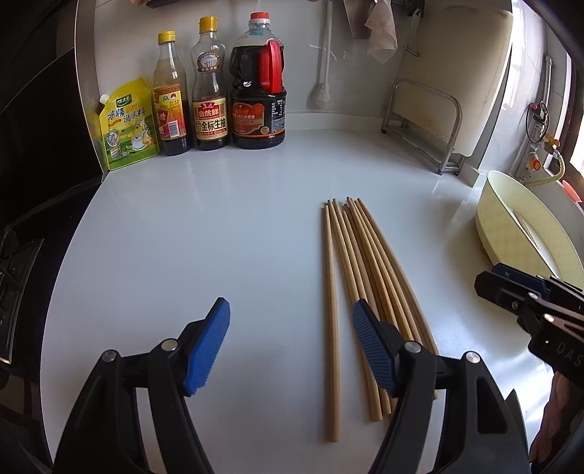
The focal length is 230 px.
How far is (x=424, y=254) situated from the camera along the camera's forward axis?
0.738 ft

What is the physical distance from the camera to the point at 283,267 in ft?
0.68

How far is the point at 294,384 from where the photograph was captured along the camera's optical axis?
0.14 metres

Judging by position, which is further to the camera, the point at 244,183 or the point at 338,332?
the point at 244,183

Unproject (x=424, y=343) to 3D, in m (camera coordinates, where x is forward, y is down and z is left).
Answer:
(0.152, 0.084, -0.113)

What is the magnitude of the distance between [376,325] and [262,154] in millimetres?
342

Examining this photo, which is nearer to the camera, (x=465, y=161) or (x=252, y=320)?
(x=252, y=320)

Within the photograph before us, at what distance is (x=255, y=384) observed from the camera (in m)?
0.14

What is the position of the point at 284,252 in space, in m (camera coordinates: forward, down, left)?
(0.218, 0.008, 0.007)

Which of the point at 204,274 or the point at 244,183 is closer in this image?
the point at 204,274

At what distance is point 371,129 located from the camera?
1.644ft

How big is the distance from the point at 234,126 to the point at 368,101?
13.27 inches

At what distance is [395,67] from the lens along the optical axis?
380mm

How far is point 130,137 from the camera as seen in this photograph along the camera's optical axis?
0.32 m

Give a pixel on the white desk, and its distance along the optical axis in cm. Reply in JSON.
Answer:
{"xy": [219, 226], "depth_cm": 23.8}

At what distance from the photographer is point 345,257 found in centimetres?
21.0

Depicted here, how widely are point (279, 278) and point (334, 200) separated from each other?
129mm

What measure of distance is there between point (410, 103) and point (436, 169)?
0.17 m
